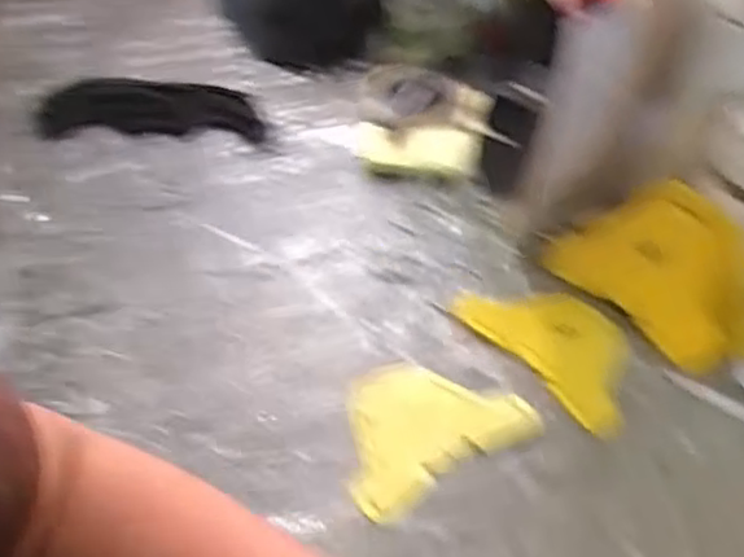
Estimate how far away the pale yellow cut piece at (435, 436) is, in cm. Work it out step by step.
Edge pixels: (349, 425), (542, 425)
Physical size ≈ 13.3 cm
Apparent size = 542 − 349 = 193 px
Focal length ≈ 870 px
Depth = focal length × physical size ÷ apparent size = 870 × 13.3 ÷ 193 = 60.0 cm
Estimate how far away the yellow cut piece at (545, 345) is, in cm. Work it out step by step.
Edge pixels: (461, 294), (619, 427)
Physical size ≈ 15.6 cm
Apparent size = √((619 − 461)² + (427 − 294)²) = 207 px
Depth = focal length × physical size ÷ apparent size = 870 × 15.6 ÷ 207 = 65.6 cm
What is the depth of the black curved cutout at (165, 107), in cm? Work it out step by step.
Edge pixels: (35, 118), (267, 124)
Physical size ≈ 22.2 cm
Apparent size = √((267 − 35)² + (124 − 118)²) = 232 px
Depth = focal length × physical size ÷ apparent size = 870 × 22.2 ÷ 232 = 83.2 cm
